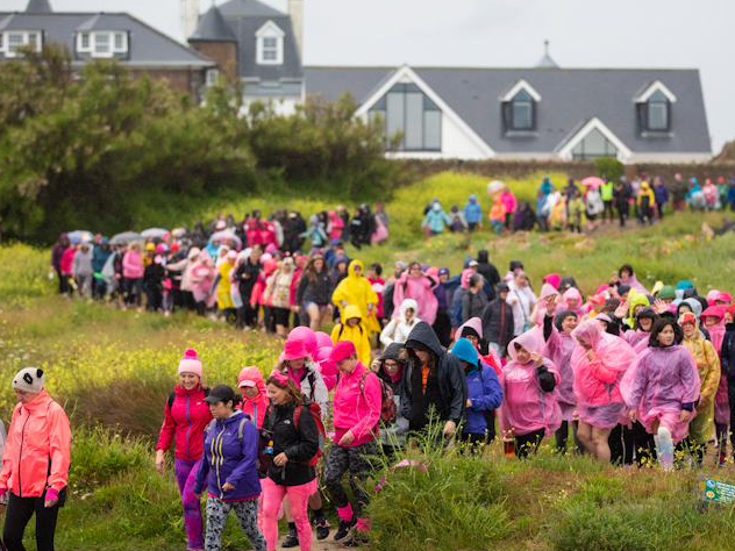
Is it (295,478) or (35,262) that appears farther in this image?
(35,262)

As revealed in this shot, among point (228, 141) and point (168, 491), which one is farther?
point (228, 141)

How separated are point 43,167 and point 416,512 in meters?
49.7

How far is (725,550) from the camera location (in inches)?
665

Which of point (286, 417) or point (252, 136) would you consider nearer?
point (286, 417)

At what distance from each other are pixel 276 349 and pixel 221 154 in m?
42.0

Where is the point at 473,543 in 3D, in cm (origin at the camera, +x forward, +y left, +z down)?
(1786, -94, 236)

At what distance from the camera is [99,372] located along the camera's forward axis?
94.9 ft

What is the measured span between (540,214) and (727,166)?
14650 millimetres

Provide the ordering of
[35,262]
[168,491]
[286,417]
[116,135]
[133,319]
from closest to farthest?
[286,417]
[168,491]
[133,319]
[35,262]
[116,135]

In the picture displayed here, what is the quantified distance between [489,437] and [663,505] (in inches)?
149

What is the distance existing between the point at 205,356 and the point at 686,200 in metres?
43.1

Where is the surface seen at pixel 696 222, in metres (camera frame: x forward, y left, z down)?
(61.11, -9.95, -1.60)

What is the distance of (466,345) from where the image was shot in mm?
19282

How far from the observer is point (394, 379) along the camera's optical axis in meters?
19.1

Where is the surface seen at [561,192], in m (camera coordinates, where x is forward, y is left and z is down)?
(65.69, -6.29, -2.70)

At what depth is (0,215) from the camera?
215 ft

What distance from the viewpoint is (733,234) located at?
55.7 m

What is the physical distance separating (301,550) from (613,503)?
3127mm

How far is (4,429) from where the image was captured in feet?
51.3

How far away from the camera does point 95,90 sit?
69037 mm

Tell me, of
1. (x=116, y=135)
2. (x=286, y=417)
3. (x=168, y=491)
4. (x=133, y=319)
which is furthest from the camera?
(x=116, y=135)

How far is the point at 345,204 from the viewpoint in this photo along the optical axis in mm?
75235
